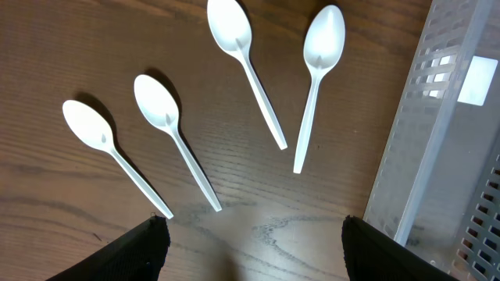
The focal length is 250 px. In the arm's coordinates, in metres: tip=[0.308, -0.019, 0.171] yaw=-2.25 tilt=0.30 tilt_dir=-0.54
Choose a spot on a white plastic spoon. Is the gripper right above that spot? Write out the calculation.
White plastic spoon: pixel (89, 126)
Spot straight below the gripper: (257, 146)
Gap right in the picture ≈ -0.183 m
Gap up in the picture ≈ 0.019 m
Picture right, in the arm's axes = (cos(yaw), sin(yaw)) = (cos(-2.25), sin(-2.25)) = (-0.628, -0.778)
Picture up, in the arm's axes = (-sin(yaw), cos(yaw)) = (0.778, -0.628)
Move = gap right × picture right + gap up × picture up = -0.183 × (-0.628, -0.778) + 0.019 × (0.778, -0.628) = (0.130, 0.130) m
Target = tip + move = (0.308, -0.019) + (0.130, 0.130) = (0.438, 0.111) m
Length of the move = √(0.130² + 0.130²) = 0.184 m
Lined up (within 0.02 m)? 0.184 ≥ 0.02, so no
